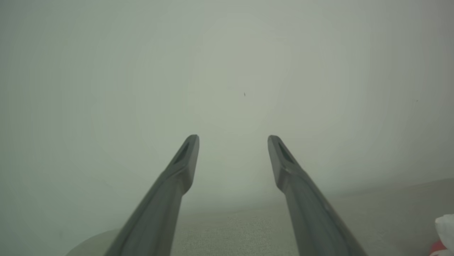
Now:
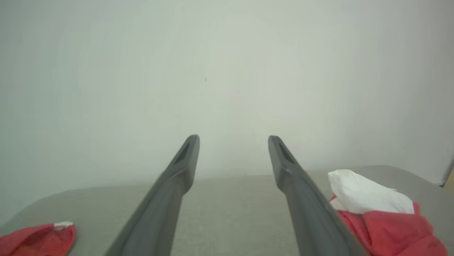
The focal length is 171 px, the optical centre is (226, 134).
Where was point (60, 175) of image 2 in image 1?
[92, 205]
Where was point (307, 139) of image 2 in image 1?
[363, 156]
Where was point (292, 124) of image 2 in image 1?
[345, 139]
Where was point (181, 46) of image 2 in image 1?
[216, 59]
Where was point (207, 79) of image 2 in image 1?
[246, 94]
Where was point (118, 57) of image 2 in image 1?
[147, 77]
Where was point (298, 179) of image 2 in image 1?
on the gripper
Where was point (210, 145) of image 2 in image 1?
[250, 168]
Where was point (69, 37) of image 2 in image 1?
[93, 60]
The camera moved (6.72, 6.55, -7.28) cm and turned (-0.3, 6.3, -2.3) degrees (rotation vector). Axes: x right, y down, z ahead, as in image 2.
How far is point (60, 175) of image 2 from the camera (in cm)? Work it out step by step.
Same point in image 1: (92, 205)
Lens distortion: too large to triangulate
Depth ≈ 52.1 cm
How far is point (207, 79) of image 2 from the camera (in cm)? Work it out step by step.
Same point in image 1: (246, 94)
Lens distortion: small
With the camera's turn undone = (246, 94) rotated by (0.3, -6.3, 2.3) degrees = (229, 94)
Shift in x = 229 - 207 = 22 px
Pixels from centre = 229 - 226 = 3 px
Depth = (focal length · move right - pixels from centre · move ahead) / shift = (171 · 6.72 - 3 · (-7.28)) / 22 = (1149.12 - (-21.84)) / 22 = 1170.96 / 22 = 53.2 cm
